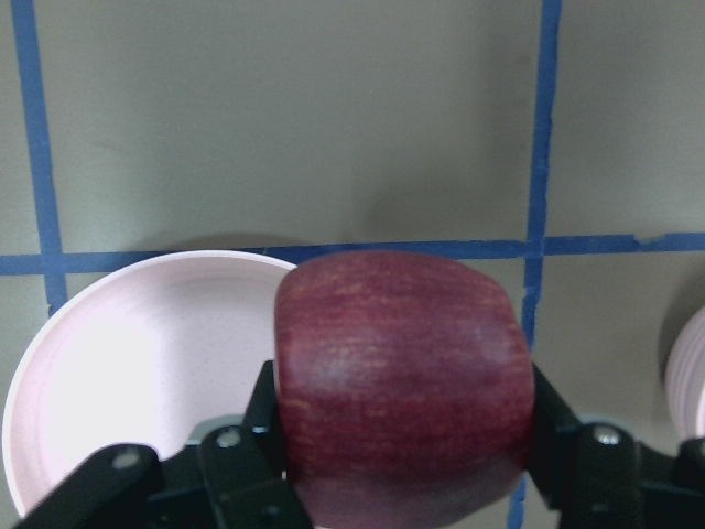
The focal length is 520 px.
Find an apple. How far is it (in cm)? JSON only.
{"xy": [404, 379], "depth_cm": 11.9}
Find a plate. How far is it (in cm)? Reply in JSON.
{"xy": [158, 352], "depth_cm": 25.7}
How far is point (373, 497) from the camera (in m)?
0.118
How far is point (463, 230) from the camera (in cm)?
26.3
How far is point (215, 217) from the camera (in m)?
0.252
